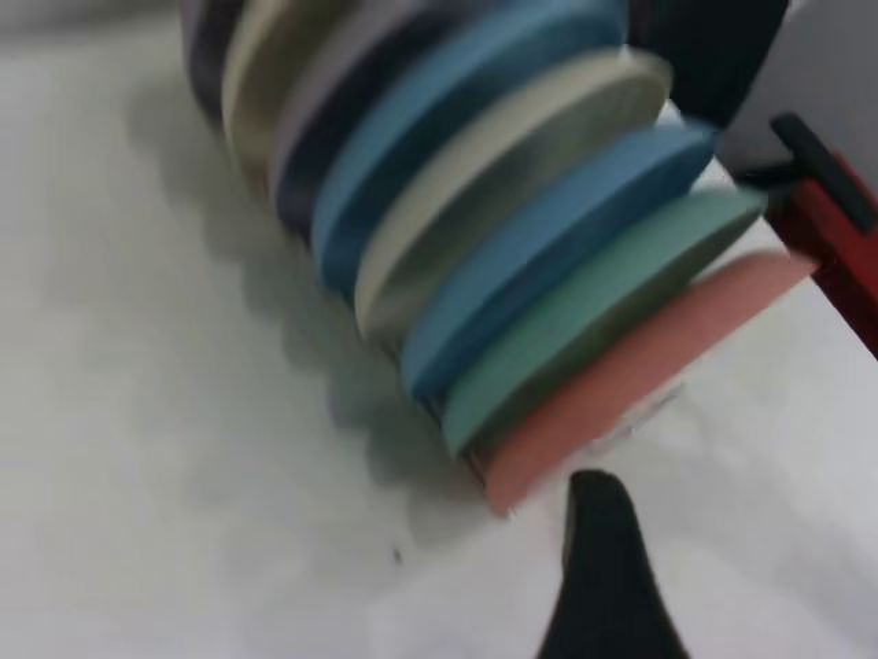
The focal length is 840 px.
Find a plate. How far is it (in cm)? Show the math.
Location: (598, 96)
Edge pixels: (355, 299), (642, 54)
Apparent size = √((642 − 355)² + (299 − 54)²) = 377 px
True size ≈ 17.3 cm
Depth = focal length × true size ÷ apparent size = 840 × 17.3 ÷ 377 = 38.5 cm
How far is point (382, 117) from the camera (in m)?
0.361
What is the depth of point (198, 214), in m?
0.469
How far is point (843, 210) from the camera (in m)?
1.292
